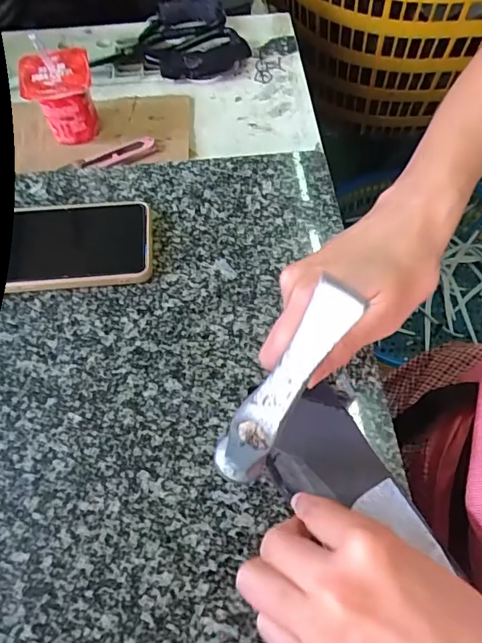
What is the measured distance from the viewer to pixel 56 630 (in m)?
0.273

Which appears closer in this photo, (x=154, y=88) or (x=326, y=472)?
(x=326, y=472)

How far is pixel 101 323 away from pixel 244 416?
18.3cm

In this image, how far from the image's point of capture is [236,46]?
0.517 meters

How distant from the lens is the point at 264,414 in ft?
0.714

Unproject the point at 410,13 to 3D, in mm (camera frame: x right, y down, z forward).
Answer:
(223, -405, 627)

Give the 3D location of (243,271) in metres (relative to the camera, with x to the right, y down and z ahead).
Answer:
(0.002, -0.040, 0.386)

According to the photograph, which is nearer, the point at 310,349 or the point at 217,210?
the point at 310,349

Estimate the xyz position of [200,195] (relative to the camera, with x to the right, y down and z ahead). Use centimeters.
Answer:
(-3.6, -11.2, 42.3)

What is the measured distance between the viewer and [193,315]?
0.368 m

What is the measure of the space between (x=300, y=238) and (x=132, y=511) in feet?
0.802

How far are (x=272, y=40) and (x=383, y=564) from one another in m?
0.553

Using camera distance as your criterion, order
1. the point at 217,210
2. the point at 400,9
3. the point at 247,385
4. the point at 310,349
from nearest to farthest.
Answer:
1. the point at 310,349
2. the point at 247,385
3. the point at 217,210
4. the point at 400,9

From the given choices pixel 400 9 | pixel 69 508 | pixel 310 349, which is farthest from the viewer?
pixel 400 9

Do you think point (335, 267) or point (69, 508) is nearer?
point (335, 267)

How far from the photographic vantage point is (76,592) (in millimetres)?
282

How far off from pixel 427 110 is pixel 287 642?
818 millimetres

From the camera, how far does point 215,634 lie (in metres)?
0.273

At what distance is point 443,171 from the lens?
288mm

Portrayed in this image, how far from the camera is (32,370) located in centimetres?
34.7

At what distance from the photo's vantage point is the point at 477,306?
1.079m

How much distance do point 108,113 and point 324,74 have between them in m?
0.450

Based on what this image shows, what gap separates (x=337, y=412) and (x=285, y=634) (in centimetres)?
14.2
